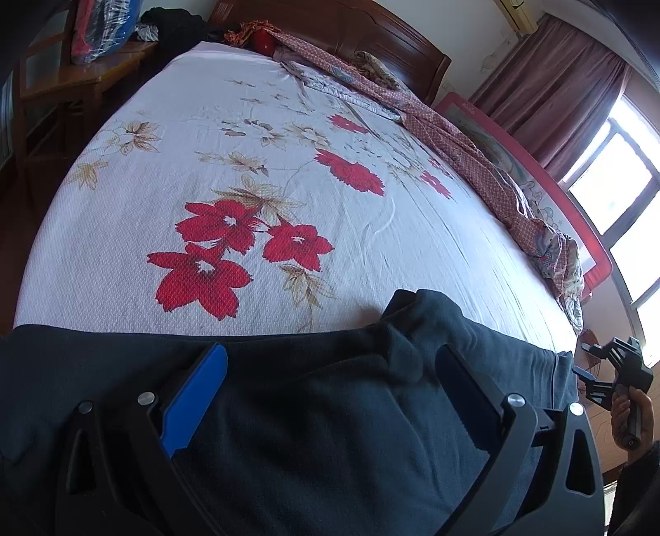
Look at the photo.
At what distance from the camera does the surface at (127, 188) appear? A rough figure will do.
128 mm
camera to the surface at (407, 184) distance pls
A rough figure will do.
396 mm
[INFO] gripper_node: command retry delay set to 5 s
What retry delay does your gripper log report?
The log reports a retry delay of 5 s.
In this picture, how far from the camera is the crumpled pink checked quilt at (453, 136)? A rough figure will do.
868 mm
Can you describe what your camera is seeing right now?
I see a bed with a white floral sheet and a wooden headboard, dark fabric spread across the near side, a bunched-up checked cloth along one edge, and a bright window with a curtain on the right.
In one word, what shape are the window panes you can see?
Rectangular
